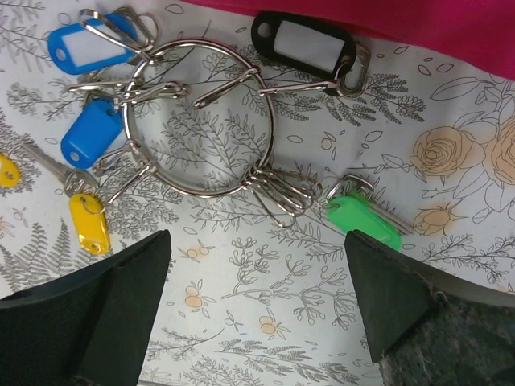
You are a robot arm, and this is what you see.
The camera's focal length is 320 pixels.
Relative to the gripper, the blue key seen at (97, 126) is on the left.
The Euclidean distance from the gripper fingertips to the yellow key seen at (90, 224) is 126 mm.
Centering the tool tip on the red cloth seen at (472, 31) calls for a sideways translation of 78 mm right.
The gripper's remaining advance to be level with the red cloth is 37 mm.
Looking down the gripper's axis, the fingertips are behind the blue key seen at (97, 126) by 60 mm.
